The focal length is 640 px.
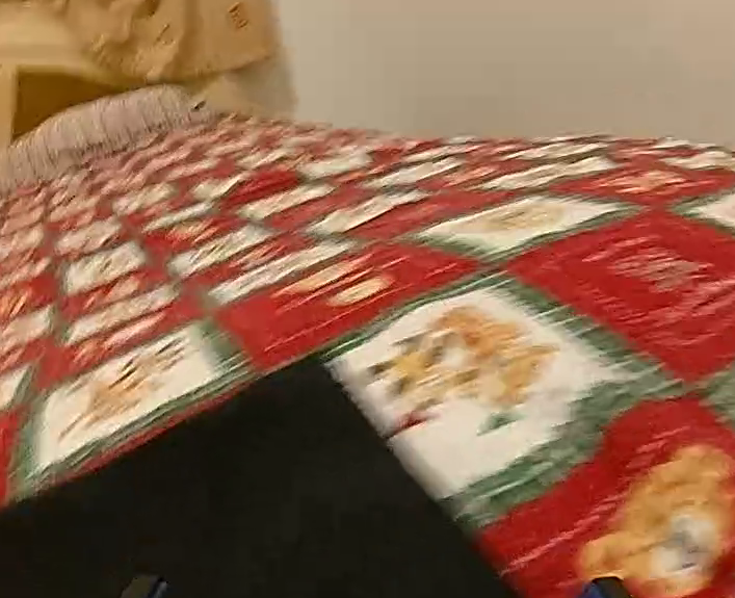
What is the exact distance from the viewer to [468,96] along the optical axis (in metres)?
1.630

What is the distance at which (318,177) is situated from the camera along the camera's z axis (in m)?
0.687

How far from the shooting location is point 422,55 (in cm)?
171.8

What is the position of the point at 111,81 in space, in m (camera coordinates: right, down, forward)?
(-0.710, -0.637, 1.642)

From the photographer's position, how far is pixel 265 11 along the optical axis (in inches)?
70.62

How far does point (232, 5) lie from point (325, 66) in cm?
35.9

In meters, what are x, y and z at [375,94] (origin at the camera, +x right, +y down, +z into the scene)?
(0.024, -0.644, 1.936)

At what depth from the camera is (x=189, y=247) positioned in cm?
54.1

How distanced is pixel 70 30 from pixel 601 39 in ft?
4.473

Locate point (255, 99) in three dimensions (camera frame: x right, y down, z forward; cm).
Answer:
(-33.8, -61.9, 188.1)

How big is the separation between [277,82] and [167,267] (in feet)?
5.063

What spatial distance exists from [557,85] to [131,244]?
3.666ft

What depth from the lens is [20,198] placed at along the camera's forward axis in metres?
1.148

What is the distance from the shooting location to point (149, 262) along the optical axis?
530 millimetres

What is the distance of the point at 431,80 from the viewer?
171.6 centimetres

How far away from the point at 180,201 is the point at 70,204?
0.300m

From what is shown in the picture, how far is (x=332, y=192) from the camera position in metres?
0.594

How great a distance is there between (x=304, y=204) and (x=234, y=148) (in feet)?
1.712
